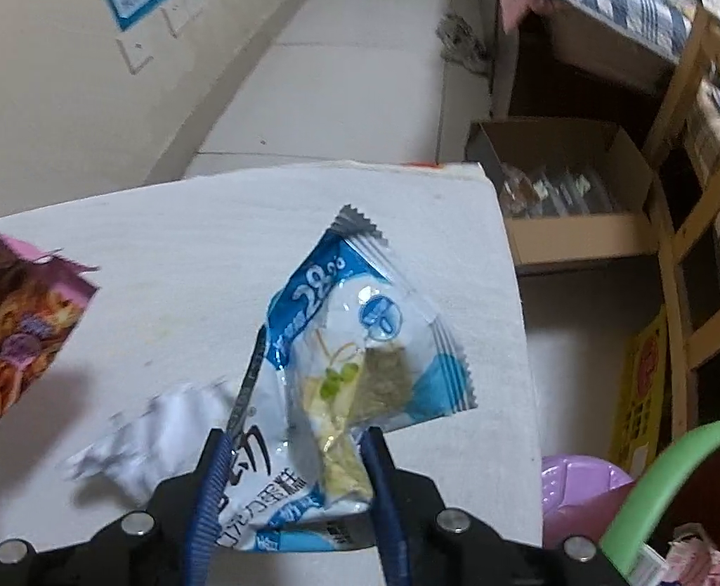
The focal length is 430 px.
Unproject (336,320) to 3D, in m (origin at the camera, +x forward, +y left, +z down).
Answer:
(0.109, 0.006, 0.007)

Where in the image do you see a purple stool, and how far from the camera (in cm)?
(580, 489), 38.3 cm

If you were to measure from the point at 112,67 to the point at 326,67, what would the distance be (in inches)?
26.94

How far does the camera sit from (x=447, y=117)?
1027mm

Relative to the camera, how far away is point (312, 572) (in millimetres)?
170

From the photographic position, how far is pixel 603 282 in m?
0.76

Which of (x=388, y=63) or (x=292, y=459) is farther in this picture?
(x=388, y=63)

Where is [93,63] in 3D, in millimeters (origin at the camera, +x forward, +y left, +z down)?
(614, 472, -448)

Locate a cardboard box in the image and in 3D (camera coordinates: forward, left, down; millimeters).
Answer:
(559, 193), at (691, -353, -177)

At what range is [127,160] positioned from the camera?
0.78 m

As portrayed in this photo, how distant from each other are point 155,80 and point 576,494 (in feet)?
3.44

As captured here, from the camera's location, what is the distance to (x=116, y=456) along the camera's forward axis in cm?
15.8

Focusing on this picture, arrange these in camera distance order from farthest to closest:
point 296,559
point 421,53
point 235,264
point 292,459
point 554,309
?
point 421,53 > point 554,309 > point 235,264 > point 296,559 > point 292,459

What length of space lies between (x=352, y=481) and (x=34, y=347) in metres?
0.15

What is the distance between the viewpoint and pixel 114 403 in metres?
0.21

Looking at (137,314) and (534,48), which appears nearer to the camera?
(137,314)

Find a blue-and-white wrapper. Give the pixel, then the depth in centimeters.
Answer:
(348, 376), 10.2 centimeters

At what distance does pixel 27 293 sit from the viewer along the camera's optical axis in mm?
142

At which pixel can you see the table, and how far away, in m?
(173,243), 0.272 m

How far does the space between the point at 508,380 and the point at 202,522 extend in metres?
0.18

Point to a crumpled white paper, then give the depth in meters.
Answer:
(152,447), 0.155 meters

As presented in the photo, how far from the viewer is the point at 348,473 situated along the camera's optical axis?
9.3 cm
